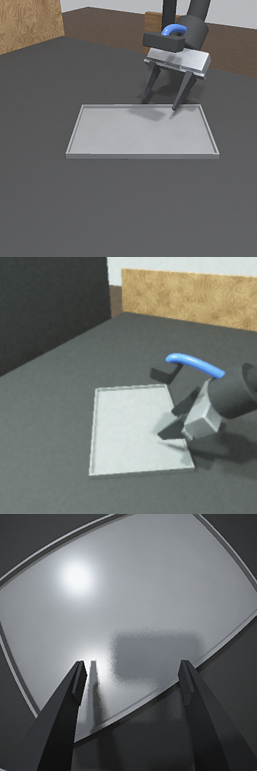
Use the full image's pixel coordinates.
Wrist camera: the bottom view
What's the length of the vector from the tray seen at x=122, y=608 to point x=165, y=525? Measure in centimeters. No need to be exact. Write numbers in words.
Eleven centimetres

If you measured straight from point x=109, y=520 to point x=46, y=648 with a ruler, what would you get? Measure in centimeters. No need to be exact. Write numbers in words.
Fourteen centimetres

Camera-to-point x=46, y=648 range? Measure in centimeters. No need to be exact. Write numbers in words.
Thirteen centimetres

From this vantage point, how far off is the tray seen at x=122, y=608? Measure in centimeters. No need to be exact. Write numbers in words.
Fourteen centimetres

